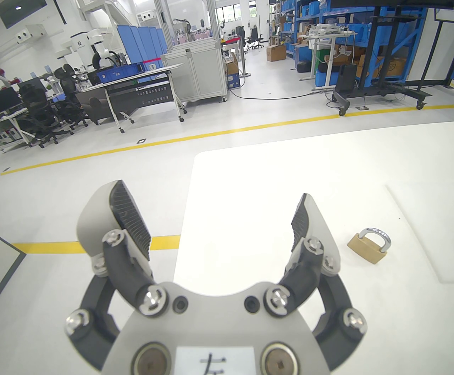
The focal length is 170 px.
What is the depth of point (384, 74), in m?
1.780
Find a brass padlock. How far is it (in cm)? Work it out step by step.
Pixel: (369, 245)
Edges: (358, 233), (385, 254)
Apparent size = sqrt((385 - 358)^2 + (254 - 233)^2) = 34 px
Physical size ≈ 4.4 cm
Distance = focal length * physical size / apparent size = 170 * 4.4 / 34 = 22.0 cm
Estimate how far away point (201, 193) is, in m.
0.411
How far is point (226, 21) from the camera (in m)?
4.881
